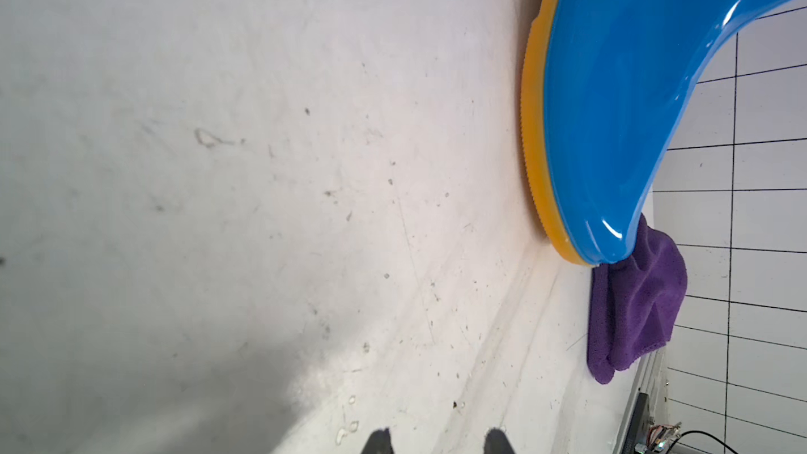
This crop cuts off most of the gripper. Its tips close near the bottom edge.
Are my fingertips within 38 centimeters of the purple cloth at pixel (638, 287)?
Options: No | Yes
Yes
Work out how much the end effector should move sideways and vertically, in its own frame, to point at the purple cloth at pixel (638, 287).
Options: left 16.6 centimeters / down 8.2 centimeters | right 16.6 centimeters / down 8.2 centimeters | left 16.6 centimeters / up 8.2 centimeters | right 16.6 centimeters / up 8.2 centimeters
right 16.6 centimeters / down 8.2 centimeters
